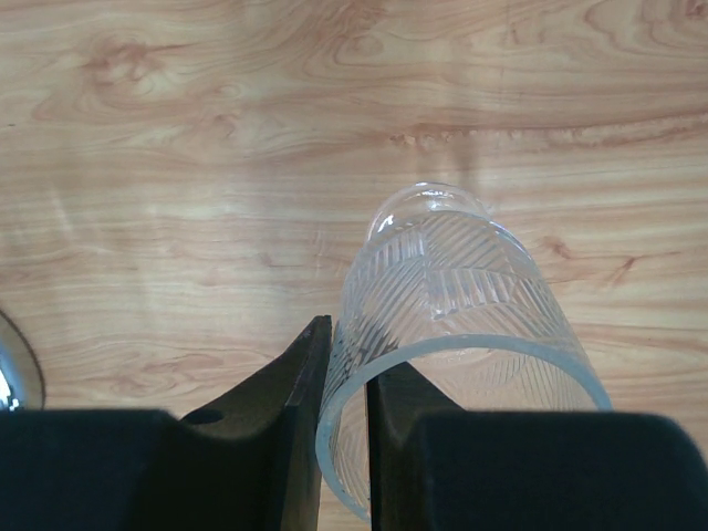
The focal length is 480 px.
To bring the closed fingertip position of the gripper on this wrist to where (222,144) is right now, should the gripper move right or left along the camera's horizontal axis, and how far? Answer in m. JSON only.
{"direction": "left", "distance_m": 0.067}

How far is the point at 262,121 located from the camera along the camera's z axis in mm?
245

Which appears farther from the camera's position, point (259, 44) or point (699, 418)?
point (699, 418)

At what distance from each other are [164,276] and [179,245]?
2.3 cm

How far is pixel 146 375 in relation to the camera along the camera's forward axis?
31.3 centimetres

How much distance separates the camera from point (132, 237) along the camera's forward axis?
277 millimetres

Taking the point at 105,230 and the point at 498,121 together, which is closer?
the point at 498,121

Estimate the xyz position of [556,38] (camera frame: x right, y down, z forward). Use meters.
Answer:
(0.094, -0.105, 0.216)

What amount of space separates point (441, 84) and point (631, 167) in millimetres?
104

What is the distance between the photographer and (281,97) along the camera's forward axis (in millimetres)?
239

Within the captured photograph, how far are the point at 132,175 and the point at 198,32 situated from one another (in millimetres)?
85

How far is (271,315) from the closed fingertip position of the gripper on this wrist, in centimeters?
14.5

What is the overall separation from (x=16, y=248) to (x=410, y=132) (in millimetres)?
244

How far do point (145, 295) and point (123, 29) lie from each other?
0.481 feet

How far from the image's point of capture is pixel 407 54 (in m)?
0.226

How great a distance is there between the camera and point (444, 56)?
0.224 meters

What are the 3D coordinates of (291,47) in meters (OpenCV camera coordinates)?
(-0.030, -0.106, 0.230)

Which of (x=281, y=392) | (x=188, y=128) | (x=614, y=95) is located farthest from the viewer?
(x=188, y=128)

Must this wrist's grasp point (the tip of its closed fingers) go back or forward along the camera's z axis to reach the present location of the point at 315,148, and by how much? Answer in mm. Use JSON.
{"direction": "forward", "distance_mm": 98}

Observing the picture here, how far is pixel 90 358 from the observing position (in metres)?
0.313

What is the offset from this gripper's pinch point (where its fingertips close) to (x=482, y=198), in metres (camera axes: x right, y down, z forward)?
(0.069, -0.054, 0.097)

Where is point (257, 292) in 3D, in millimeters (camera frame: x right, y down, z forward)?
(-57, 16, 282)

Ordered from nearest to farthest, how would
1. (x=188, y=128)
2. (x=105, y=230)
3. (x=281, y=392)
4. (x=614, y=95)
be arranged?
1. (x=281, y=392)
2. (x=614, y=95)
3. (x=188, y=128)
4. (x=105, y=230)

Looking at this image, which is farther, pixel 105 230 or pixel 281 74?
pixel 105 230

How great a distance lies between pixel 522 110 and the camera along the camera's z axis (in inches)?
9.00

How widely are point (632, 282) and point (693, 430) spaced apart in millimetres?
111

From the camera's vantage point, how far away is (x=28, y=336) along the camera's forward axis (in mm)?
311
